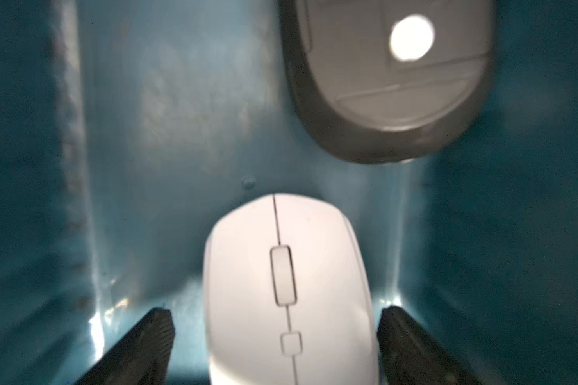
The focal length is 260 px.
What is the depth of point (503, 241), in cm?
7.3
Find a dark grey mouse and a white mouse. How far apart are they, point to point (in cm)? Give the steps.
Dark grey mouse: at (385, 51), depth ≈ 6.9 cm
White mouse: at (287, 302), depth ≈ 8.4 cm
Difference in the image plane ≈ 7.3 cm
Depth difference = 8.4 - 6.9 = 1.5 cm
Straight-line distance = √(difference in the image plane² + depth difference²) = √(7.3² + 1.5²) = 7.5 cm
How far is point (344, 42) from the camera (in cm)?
6.9
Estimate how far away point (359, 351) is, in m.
0.082
